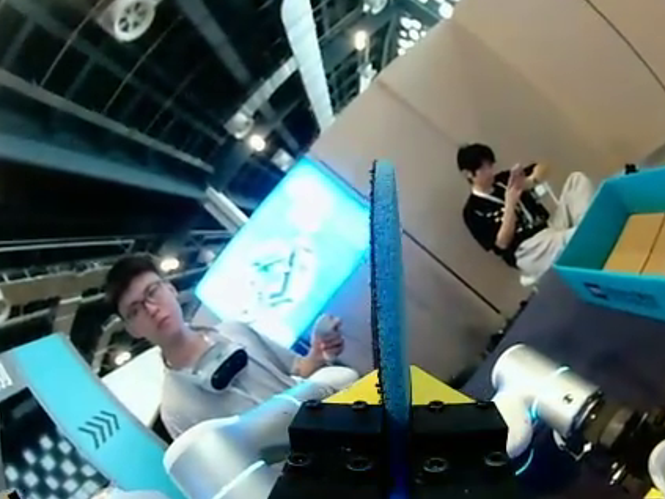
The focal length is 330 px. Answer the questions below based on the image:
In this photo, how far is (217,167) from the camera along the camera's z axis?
6592mm

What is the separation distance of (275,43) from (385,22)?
2.331m

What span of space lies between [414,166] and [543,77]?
1157 millimetres

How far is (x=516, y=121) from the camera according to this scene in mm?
1828

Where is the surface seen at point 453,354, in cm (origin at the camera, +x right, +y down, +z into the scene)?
(81.1, 73.5, 208.9)

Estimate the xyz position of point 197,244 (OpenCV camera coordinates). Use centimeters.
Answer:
(-312.4, -10.0, 716.8)

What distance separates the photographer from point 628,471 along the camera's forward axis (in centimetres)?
23.1

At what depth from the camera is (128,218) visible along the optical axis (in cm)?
566.4

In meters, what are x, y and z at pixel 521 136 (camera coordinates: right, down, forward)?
(1.214, -0.762, 1.834)

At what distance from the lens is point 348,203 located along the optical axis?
6.095 feet

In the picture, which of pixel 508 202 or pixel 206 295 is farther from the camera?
pixel 206 295

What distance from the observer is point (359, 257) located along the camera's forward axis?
6.098 ft

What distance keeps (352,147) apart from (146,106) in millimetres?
4671

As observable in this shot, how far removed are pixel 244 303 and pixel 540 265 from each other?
1612mm

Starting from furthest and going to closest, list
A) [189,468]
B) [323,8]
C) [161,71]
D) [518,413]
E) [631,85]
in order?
[323,8]
[161,71]
[631,85]
[518,413]
[189,468]

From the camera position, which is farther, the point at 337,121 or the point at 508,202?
the point at 337,121

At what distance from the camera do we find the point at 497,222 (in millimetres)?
1623

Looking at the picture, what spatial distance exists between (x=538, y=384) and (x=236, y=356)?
67.9 centimetres

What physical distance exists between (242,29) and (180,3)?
1.489 meters

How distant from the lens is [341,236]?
1857 millimetres

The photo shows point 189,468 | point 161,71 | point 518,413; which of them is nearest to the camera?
point 189,468

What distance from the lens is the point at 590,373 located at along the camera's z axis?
481 millimetres

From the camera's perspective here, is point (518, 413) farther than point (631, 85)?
No
